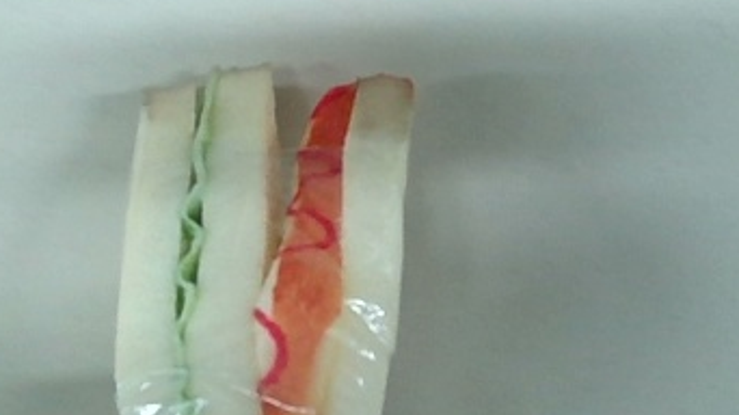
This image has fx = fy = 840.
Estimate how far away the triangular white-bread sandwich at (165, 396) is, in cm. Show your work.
Actual size: about 2.2 cm
Endpoints: (116, 395), (255, 399)
Apparent size = sqrt((255 - 116)^2 + (399 - 395)^2) = 139 px
Depth = focal length * actual size / apparent size = 840 * 2.2 / 139 = 13.3 cm
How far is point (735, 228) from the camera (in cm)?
20.1
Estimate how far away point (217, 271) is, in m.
0.136
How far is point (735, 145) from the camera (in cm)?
19.4
